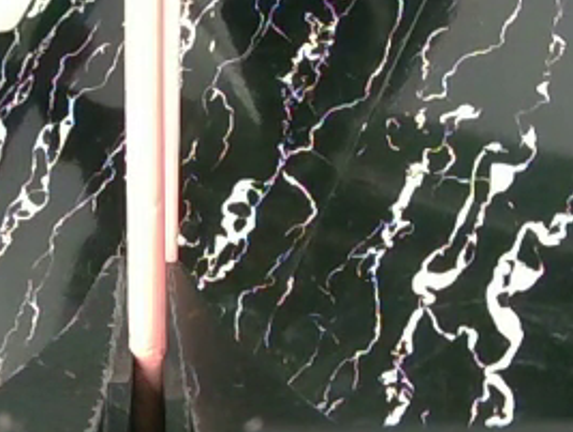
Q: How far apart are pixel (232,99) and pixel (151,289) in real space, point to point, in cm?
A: 48.7 cm
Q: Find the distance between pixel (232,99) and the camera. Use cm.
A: 58.3 cm
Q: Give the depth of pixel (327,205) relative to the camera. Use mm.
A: 536 mm
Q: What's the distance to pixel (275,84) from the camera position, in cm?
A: 57.9 cm
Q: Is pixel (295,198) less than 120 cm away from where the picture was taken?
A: yep
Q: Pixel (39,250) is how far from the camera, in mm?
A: 575 mm
